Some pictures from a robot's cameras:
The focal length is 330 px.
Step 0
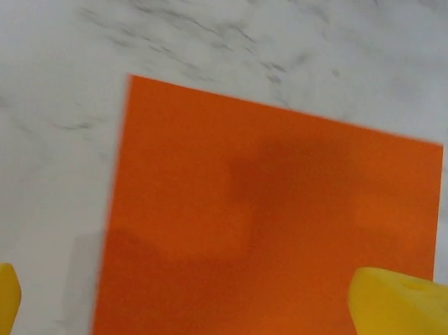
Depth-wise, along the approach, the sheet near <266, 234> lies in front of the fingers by 7.0 cm.
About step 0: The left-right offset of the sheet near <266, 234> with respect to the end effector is 4.3 cm to the right.
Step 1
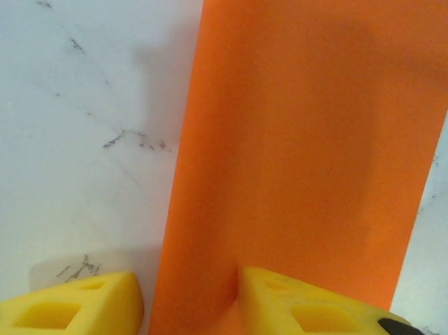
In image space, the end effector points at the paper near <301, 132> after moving up.
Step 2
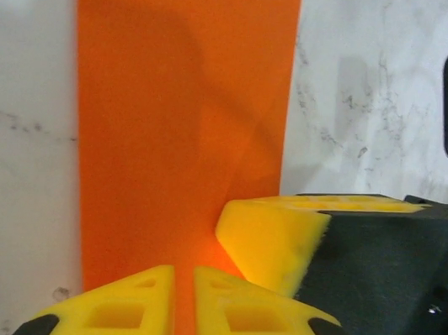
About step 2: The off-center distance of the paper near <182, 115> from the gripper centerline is 0.1 cm to the left.
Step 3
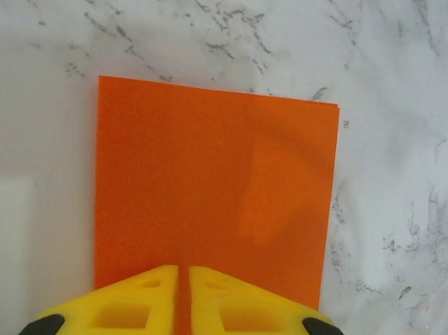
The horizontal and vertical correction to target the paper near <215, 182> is 0.9 cm to the right and 2.6 cm up.
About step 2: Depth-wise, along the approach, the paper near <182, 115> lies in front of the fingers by 3.4 cm.
